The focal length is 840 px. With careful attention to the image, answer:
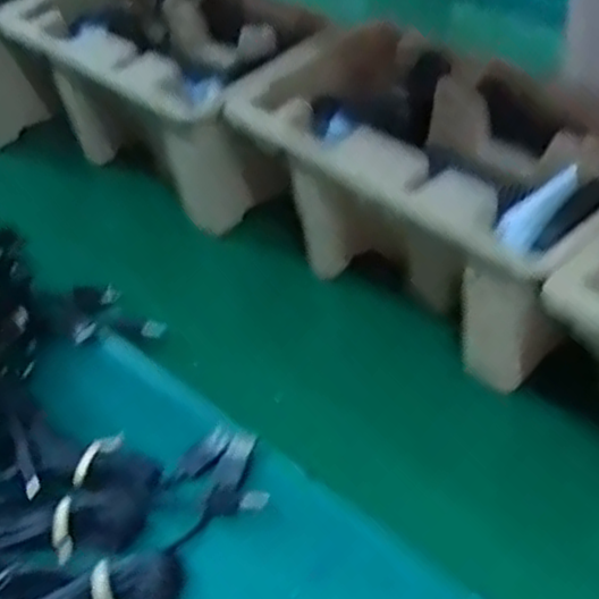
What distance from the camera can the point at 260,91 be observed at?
0.517m

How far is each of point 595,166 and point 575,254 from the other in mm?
83

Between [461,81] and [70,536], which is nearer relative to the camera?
[70,536]

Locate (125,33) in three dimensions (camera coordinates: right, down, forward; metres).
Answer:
(-0.122, -0.187, 0.589)

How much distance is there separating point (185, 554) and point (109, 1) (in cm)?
45.1

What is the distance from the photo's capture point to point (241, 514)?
0.412 metres

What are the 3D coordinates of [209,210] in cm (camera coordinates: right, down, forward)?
(-6.2, -6.1, 57.7)

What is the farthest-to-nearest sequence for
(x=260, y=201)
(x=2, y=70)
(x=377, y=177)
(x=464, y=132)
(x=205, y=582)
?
(x=2, y=70)
(x=260, y=201)
(x=464, y=132)
(x=377, y=177)
(x=205, y=582)

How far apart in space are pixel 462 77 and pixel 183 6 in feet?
0.774

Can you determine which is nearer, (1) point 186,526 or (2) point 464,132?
(1) point 186,526

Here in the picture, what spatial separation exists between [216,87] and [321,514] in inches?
10.63

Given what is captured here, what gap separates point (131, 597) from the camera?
14.88 inches

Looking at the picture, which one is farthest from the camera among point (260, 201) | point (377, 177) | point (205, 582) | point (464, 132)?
point (260, 201)

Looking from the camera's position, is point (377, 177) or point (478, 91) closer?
point (377, 177)

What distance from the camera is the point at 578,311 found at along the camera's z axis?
37.9cm

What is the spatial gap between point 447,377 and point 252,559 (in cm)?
16.8

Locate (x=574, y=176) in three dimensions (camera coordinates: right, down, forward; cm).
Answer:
(14.1, -6.3, 44.0)

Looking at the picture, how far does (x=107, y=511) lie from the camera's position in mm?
402

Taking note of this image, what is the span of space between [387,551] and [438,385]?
0.402 feet

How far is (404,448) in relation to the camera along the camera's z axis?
512 mm

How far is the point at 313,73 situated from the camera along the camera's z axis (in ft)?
1.713

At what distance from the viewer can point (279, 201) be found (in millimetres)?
580

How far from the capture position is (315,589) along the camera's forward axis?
401 millimetres
